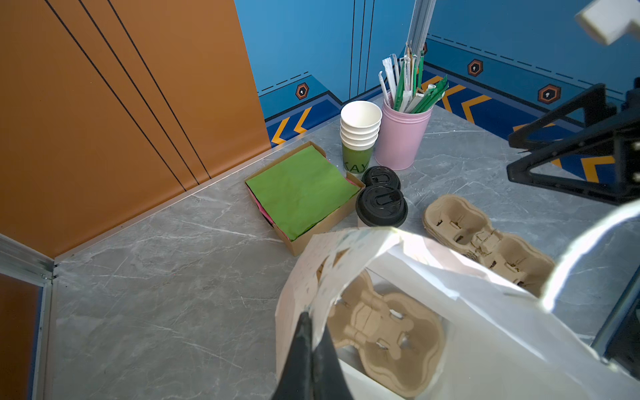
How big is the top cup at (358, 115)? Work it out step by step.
Real span ≈ 8.9 cm
Opposite edges: (341, 120), (380, 110)
Apparent span = √((380 − 341)² + (120 − 110)²) = 40 px
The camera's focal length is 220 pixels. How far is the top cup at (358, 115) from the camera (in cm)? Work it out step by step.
Distance from the camera = focal length × real span / apparent span = 220 × 8.9 / 40 = 49.0 cm
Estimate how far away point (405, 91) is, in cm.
51.0
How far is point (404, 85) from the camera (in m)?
0.510
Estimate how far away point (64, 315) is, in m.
0.432
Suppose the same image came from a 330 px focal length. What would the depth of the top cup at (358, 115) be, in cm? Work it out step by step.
Distance from the camera = focal length × real span / apparent span = 330 × 8.9 / 40 = 73.4 cm
